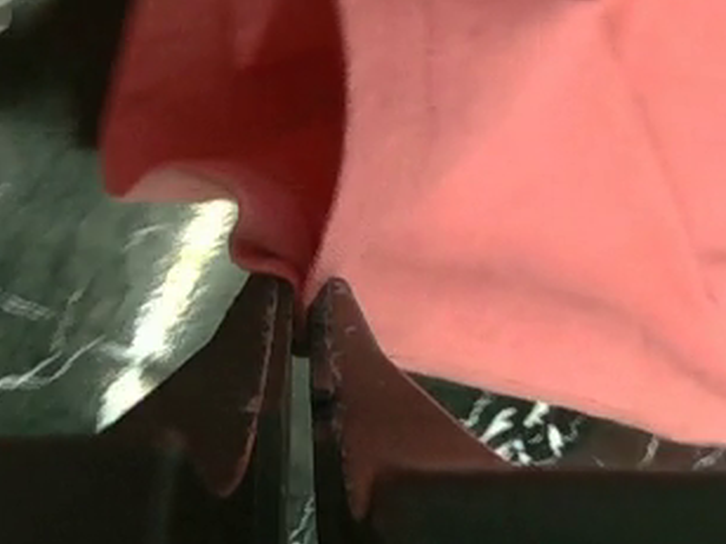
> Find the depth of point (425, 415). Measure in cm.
approx. 9.1 centimetres
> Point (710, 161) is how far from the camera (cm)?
approx. 31.5 centimetres
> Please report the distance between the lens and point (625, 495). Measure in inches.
approx. 1.3 inches
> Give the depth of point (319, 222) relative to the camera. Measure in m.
approx. 0.153 metres
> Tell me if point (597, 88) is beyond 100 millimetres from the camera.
yep
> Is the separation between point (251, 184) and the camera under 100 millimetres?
nope
